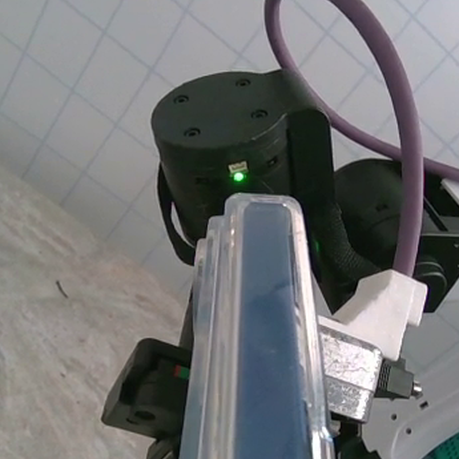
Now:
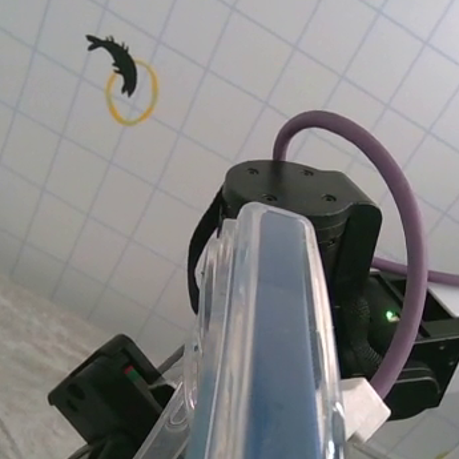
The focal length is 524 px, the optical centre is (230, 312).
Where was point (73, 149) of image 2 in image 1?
[64, 10]
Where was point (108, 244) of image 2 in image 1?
[91, 126]
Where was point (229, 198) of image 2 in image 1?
moved
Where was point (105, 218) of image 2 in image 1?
[91, 97]
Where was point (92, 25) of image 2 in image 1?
out of view
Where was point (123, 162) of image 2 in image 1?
[118, 35]
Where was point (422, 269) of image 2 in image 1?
moved
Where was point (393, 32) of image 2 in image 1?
out of view
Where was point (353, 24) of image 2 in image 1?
out of view
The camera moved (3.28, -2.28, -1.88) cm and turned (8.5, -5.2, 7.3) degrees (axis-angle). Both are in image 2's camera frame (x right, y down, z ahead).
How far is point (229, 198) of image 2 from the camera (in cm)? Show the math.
Same point in image 1: it moved, so can't triangulate
Estimated depth ≈ 22.0 cm
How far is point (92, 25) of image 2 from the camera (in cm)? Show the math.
Same point in image 1: out of view, so can't triangulate
Estimated depth ≈ 64.0 cm
